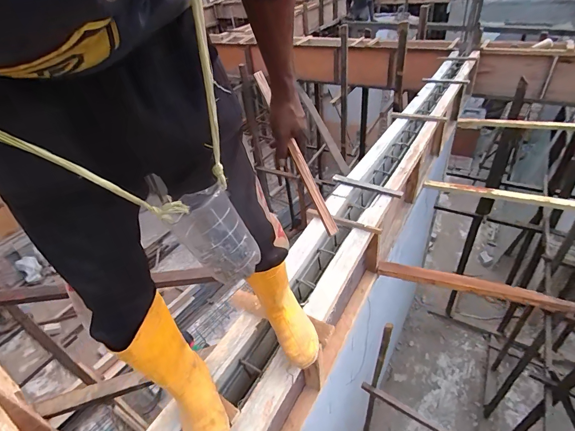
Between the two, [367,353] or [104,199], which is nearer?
[104,199]

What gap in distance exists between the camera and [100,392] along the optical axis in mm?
1266

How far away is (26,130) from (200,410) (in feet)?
2.153

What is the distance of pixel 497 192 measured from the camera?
72.09 inches

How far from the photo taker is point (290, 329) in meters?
0.854

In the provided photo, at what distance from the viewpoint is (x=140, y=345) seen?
1.922 feet

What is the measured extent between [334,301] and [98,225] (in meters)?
0.748

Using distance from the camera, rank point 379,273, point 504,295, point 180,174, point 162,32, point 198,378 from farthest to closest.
point 379,273 > point 504,295 > point 198,378 > point 180,174 > point 162,32

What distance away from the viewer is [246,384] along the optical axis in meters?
0.981

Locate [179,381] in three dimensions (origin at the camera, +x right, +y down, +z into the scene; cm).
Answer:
(-22.6, 34.8, 68.8)

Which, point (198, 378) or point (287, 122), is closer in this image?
point (287, 122)

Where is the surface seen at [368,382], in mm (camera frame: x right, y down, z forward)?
(514, 1053, 2067)

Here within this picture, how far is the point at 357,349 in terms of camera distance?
1762 millimetres

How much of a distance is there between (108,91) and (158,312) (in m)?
0.427

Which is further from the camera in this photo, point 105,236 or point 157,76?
point 105,236

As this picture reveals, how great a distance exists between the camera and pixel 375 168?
165.2 centimetres

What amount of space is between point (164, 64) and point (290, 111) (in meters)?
0.208

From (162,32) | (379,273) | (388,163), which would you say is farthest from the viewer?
(388,163)

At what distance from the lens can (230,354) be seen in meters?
0.918

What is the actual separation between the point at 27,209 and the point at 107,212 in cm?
10.1

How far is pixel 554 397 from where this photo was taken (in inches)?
80.56

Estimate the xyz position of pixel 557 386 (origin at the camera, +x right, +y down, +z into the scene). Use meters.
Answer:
(1.683, 1.068, 2.043)

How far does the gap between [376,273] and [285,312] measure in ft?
2.374
